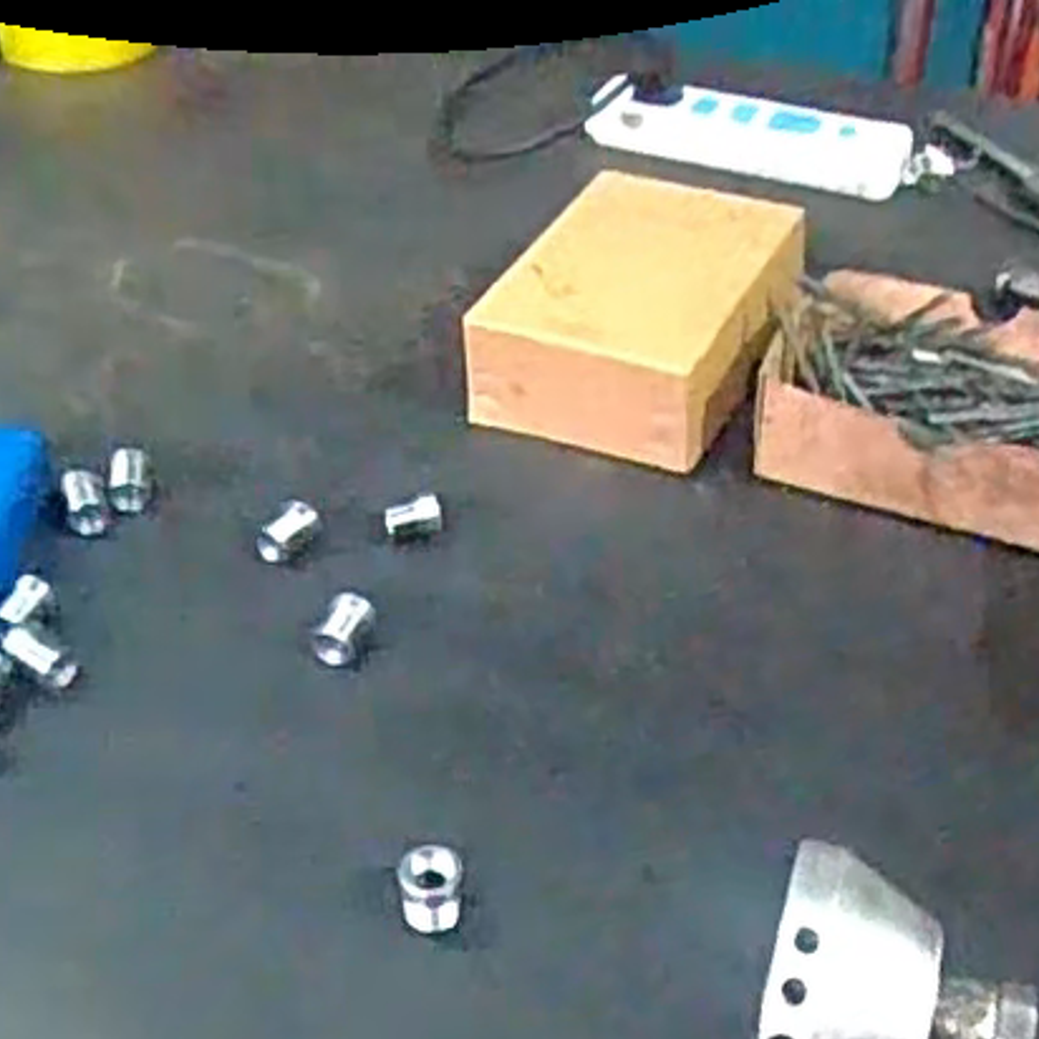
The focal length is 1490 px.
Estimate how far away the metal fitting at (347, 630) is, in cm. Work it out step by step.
Opposite edges: (344, 591), (344, 668)
True span ≈ 3.1 cm
Apparent span = 668 − 591 = 77 px
Distance = focal length × true span / apparent span = 1490 × 3.1 / 77 = 60.0 cm
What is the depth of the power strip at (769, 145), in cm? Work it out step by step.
Opposite edges: (590, 102), (911, 160)
True span ≈ 20.7 cm
Apparent span = √((911 − 590)² + (160 − 102)²) = 326 px
Distance = focal length × true span / apparent span = 1490 × 20.7 / 326 = 94.6 cm
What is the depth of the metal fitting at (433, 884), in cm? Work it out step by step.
Opposite edges: (429, 843), (429, 936)
True span ≈ 3.1 cm
Apparent span = 936 − 843 = 93 px
Distance = focal length × true span / apparent span = 1490 × 3.1 / 93 = 49.7 cm
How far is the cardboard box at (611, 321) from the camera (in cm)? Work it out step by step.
Opposite edges: (463, 314), (748, 382)
True span ≈ 14.6 cm
Apparent span = √((748 − 463)² + (382 − 314)²) = 293 px
Distance = focal length × true span / apparent span = 1490 × 14.6 / 293 = 74.2 cm
